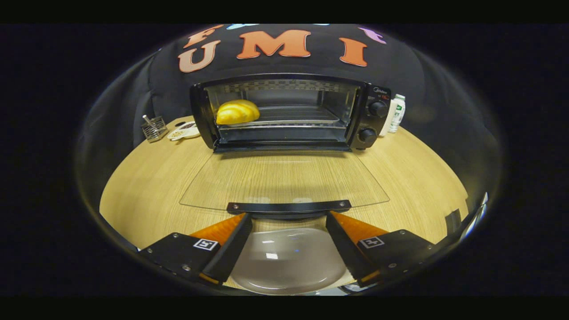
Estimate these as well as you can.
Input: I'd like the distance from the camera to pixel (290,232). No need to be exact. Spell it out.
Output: Fifteen centimetres.
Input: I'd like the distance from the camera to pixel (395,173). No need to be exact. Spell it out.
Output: Twenty-five centimetres.
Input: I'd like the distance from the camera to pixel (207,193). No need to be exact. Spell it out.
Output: Twenty-one centimetres.
